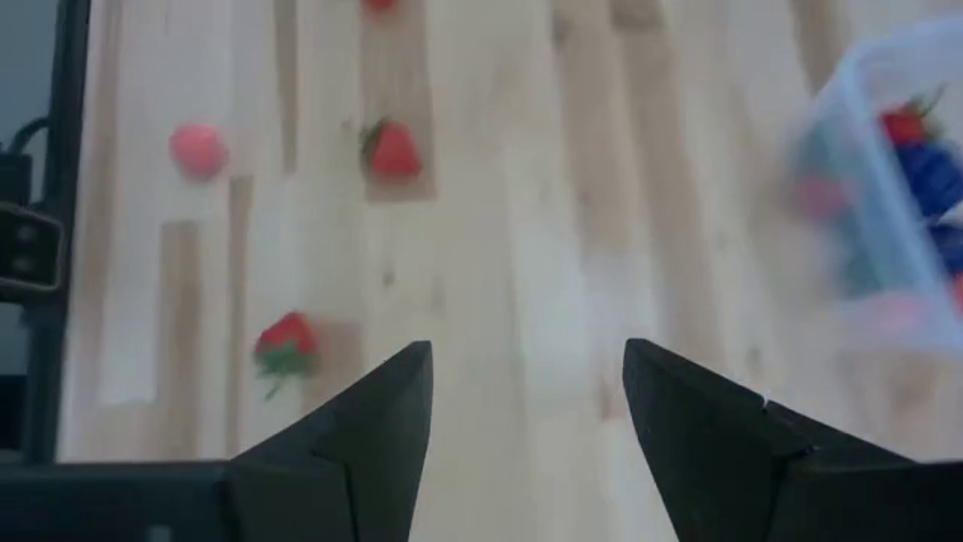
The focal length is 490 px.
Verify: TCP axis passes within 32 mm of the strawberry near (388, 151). No
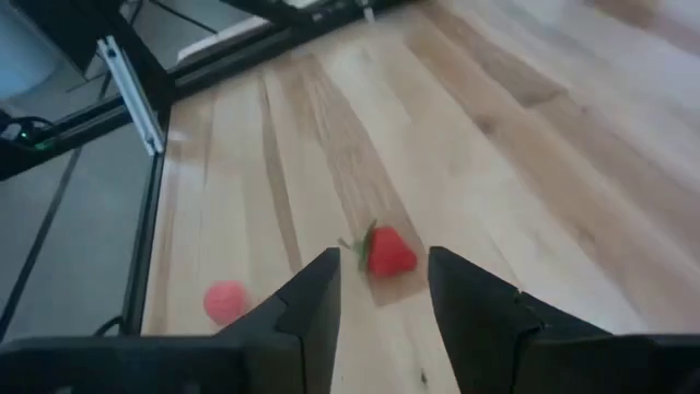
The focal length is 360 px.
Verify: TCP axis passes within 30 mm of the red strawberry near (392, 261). No
